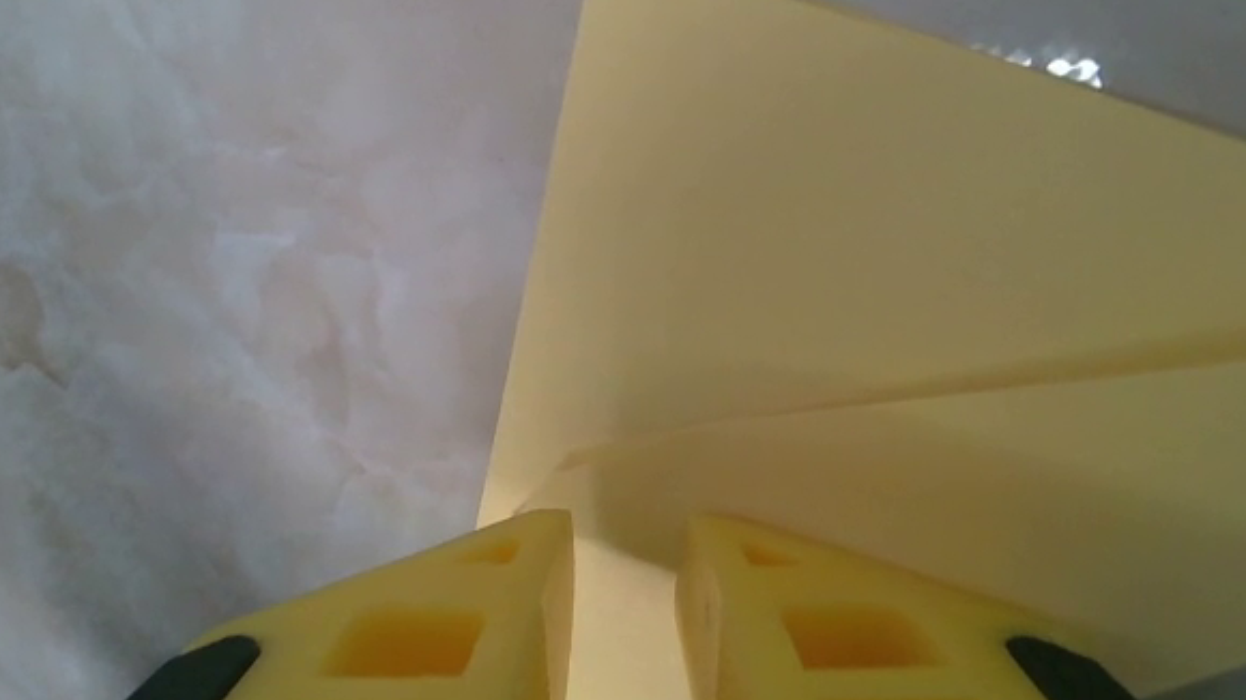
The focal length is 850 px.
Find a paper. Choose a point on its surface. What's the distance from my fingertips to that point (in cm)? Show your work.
Where the fingertips would meet: pixel (638, 549), depth ≈ 9.3 cm
Paper: pixel (815, 205), depth ≈ 7.7 cm
Ahead = object depth − fingertip depth = 7.7 − 9.3 = -1.6 cm
Right of the fingertips ≈ 1.6 cm
Down from the fingertips ≈ -3.8 cm
Distance = √(ahead² + right² + down²) = √((-1.6)² + 1.6² + (-3.8)²) = 4.4 cm
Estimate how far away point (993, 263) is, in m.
0.070
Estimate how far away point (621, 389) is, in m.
0.094
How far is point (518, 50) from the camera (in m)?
0.091
